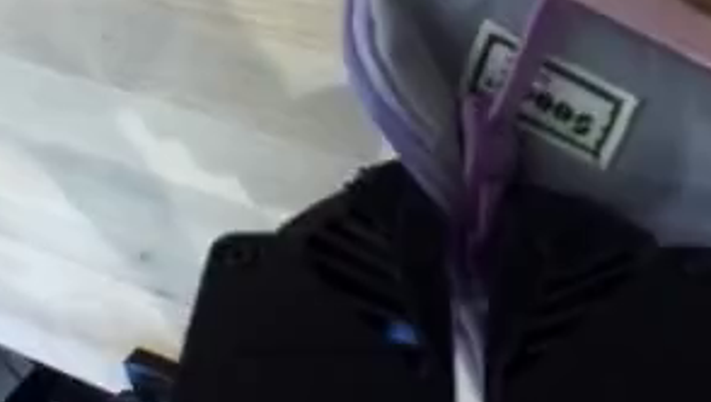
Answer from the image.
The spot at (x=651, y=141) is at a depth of 19 centimeters.
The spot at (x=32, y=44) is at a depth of 36 centimeters.
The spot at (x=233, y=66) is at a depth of 31 centimeters.
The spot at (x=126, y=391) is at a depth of 57 centimeters.
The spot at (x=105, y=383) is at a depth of 58 centimeters.
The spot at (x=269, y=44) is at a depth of 30 centimeters.
